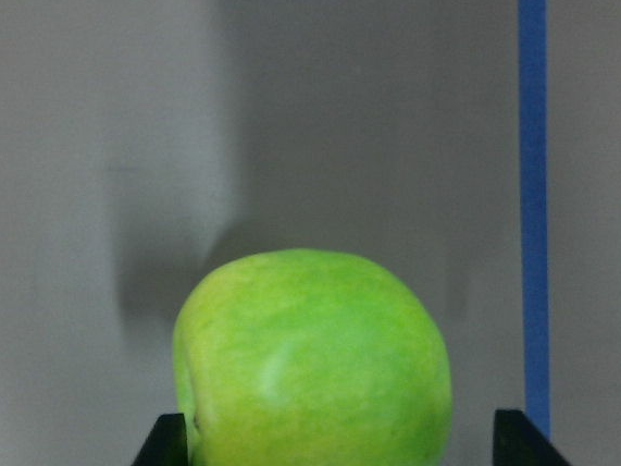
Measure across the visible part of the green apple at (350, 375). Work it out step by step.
Actual size ≈ 8.9 cm
Endpoints: (175, 375), (449, 375)
Size in pixels = 449 − 175 = 274 px
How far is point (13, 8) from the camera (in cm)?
15.8
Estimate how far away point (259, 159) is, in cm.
17.2
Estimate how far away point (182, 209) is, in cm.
17.4
